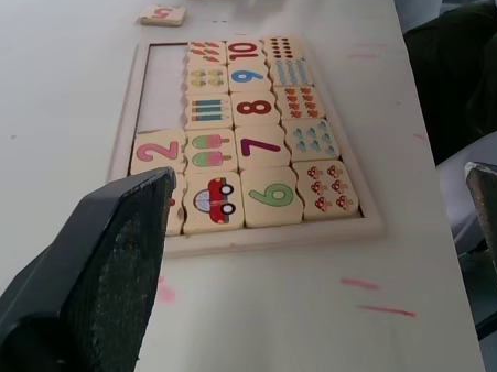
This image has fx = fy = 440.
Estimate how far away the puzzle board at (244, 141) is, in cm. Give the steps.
Real size ≈ 13.2 cm
Edges: (112, 155), (344, 131)
Size in pixels = √((344 − 112)² + (155 − 131)²) = 233 px
Depth = focal length × real size ÷ size in pixels = 440 × 13.2 ÷ 233 = 24.9 cm
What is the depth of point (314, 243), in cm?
20.1
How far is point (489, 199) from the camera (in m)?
0.09
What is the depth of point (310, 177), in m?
0.23
